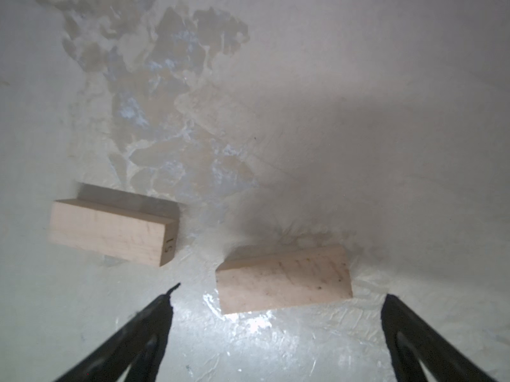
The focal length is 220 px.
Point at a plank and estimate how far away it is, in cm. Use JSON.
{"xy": [302, 277], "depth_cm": 12.0}
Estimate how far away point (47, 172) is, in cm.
14.9
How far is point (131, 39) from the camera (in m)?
0.14
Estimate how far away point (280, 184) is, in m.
0.13
